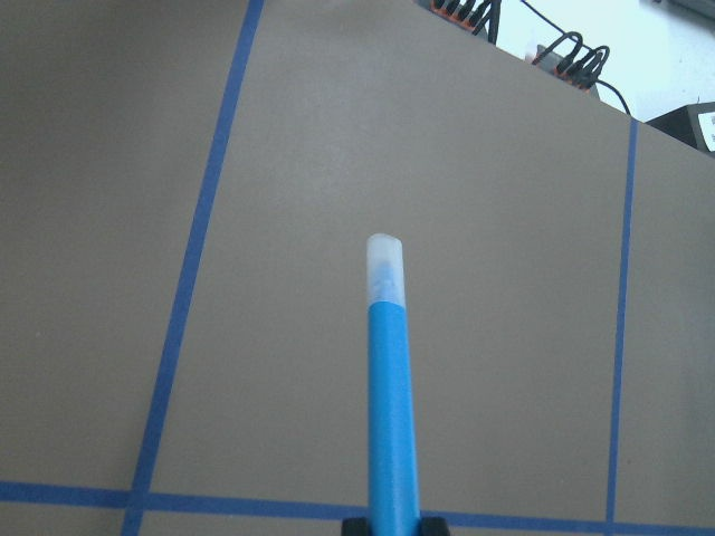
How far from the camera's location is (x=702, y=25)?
2.726 feet

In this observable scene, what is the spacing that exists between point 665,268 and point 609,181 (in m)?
0.105

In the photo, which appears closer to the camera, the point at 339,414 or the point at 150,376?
the point at 150,376

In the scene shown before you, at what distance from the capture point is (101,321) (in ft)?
0.973

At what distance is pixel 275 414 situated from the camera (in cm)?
32.7

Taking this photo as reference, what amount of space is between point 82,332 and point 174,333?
50 millimetres

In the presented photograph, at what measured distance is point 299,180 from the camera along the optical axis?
1.206 feet

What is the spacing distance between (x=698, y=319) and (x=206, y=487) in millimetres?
494

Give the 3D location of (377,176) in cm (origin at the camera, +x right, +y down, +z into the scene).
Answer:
(1.5, -7.1, 39.6)

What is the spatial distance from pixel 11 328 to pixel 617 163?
52.6 cm

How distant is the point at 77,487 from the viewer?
27.5 cm

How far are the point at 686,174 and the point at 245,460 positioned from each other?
0.541m

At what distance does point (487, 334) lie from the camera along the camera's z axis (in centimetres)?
40.9

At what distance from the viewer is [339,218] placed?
14.75 inches

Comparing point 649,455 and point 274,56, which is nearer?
point 274,56

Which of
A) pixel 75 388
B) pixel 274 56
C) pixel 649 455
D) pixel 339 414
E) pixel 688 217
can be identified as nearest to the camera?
pixel 75 388

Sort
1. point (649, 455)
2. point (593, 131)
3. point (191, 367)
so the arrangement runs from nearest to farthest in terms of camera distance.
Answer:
point (191, 367) < point (649, 455) < point (593, 131)

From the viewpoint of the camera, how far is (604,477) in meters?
0.430

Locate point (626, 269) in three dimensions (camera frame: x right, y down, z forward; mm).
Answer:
(255, 0, 493)

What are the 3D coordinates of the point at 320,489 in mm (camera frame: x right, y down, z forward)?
(-24, 139, 329)

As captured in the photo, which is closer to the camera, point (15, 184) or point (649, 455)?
point (15, 184)

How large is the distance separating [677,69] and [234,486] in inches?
33.30

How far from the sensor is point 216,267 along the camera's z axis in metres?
0.331
